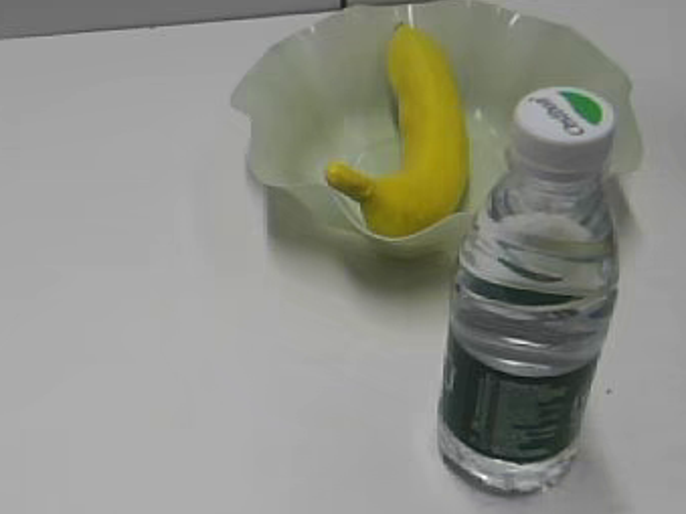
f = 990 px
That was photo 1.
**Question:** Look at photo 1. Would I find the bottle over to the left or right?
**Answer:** Right.

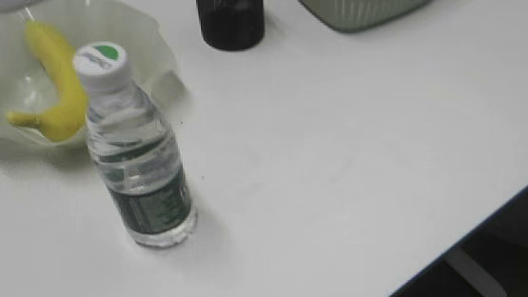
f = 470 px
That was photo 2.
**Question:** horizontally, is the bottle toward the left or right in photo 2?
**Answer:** Left.

